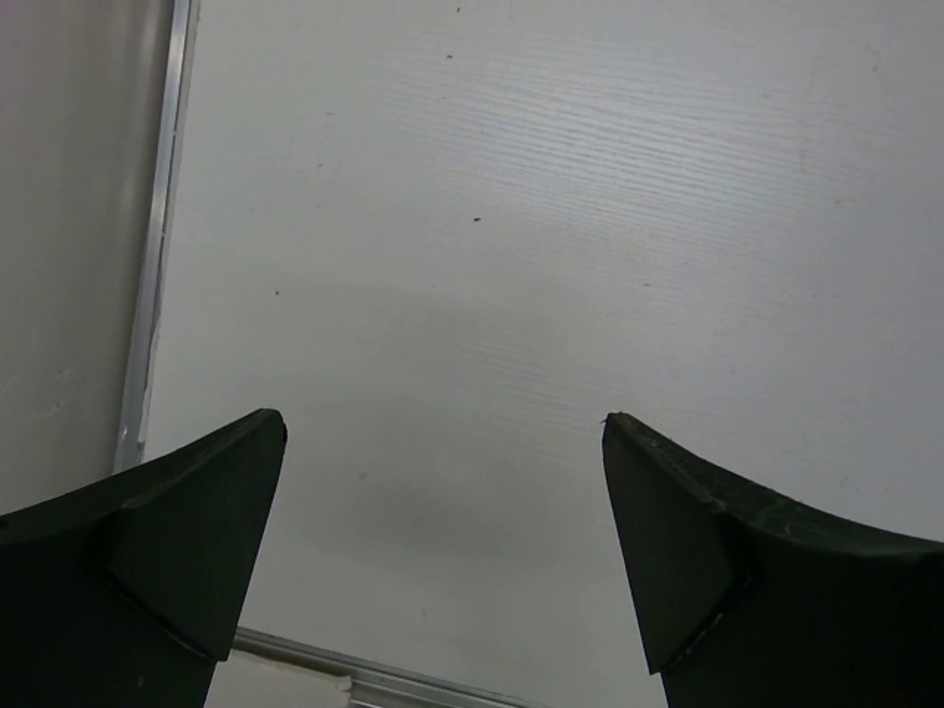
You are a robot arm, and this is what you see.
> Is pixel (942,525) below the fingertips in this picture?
Yes.
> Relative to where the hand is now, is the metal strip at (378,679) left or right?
Pretty sure it's left.
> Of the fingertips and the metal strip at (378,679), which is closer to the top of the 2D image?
The fingertips are closer to the top edge than the metal strip at (378,679).
